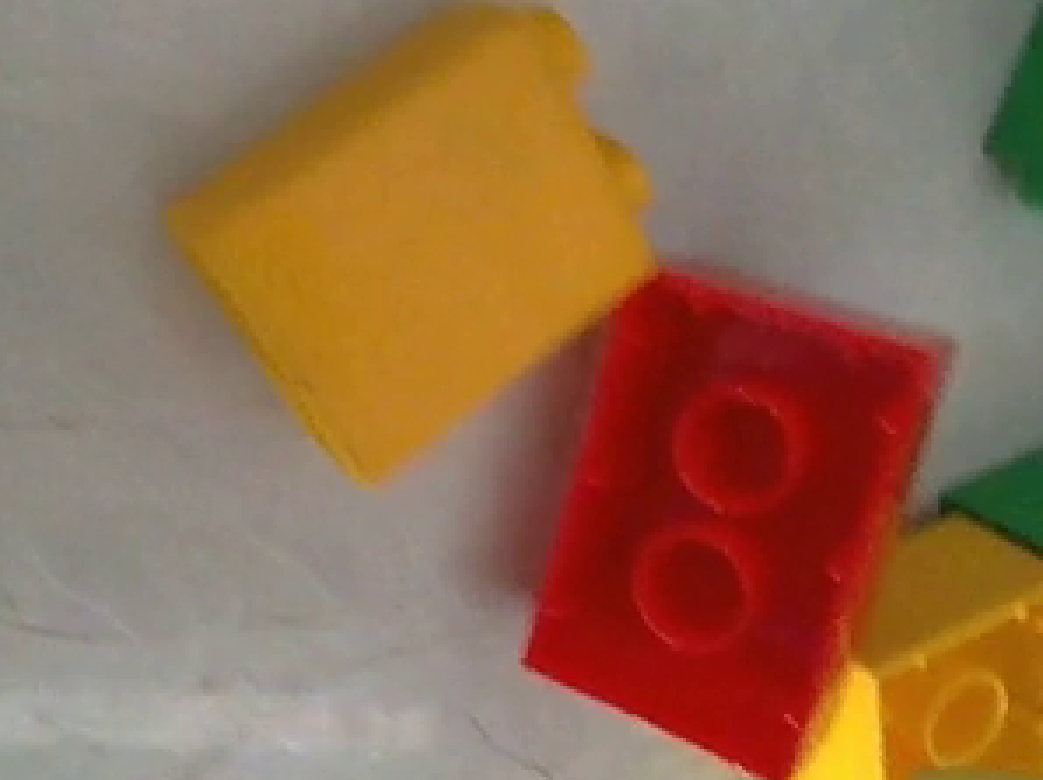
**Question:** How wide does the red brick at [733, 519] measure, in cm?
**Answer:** I'd say 3.2 centimetres.

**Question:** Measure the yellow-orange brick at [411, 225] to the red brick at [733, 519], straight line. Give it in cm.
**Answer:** That's roughly 4.8 centimetres.

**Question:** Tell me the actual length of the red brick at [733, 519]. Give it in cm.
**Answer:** It's 4.8 centimetres long.

